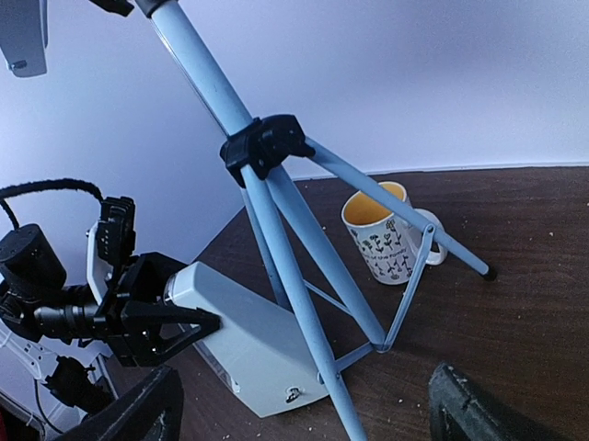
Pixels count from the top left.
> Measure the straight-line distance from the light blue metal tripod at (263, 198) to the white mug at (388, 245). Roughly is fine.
23 cm
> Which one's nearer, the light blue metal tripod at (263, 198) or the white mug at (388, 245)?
the light blue metal tripod
